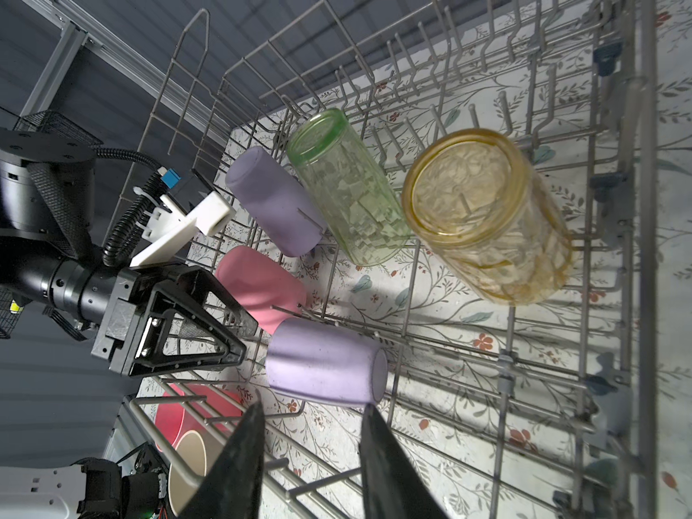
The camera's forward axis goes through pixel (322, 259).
What is the position of the lilac plastic tumbler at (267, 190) relative to the gripper's fingertip point, as x, y, z in cm with camera axes x right, y up, z backward?
=> (-5.4, 12.0, -23.9)
